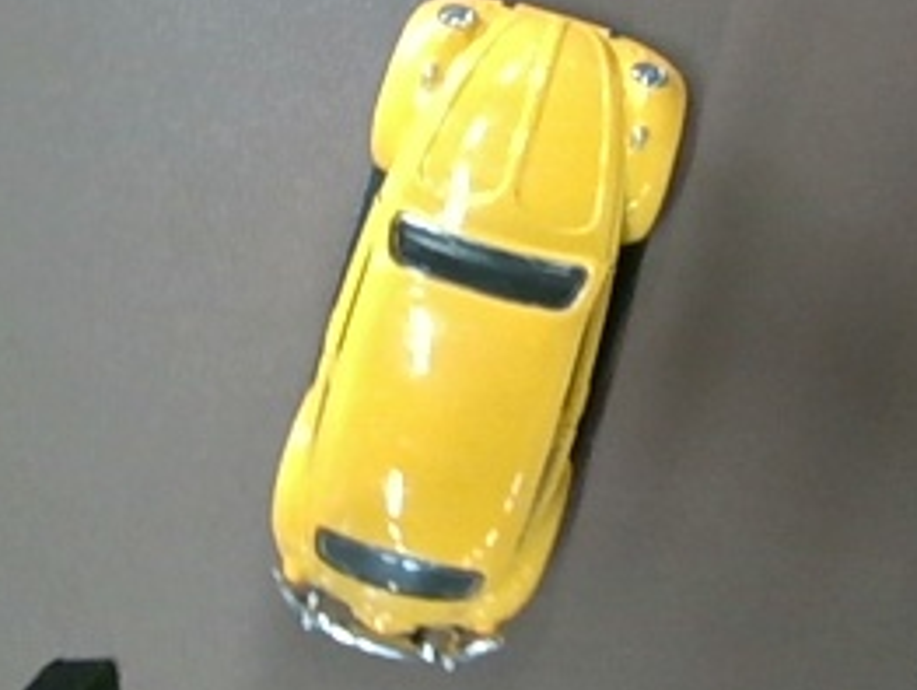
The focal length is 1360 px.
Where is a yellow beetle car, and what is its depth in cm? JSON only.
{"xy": [523, 120], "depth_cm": 20.4}
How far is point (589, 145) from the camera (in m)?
0.206
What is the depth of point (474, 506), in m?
0.202
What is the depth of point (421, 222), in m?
0.202
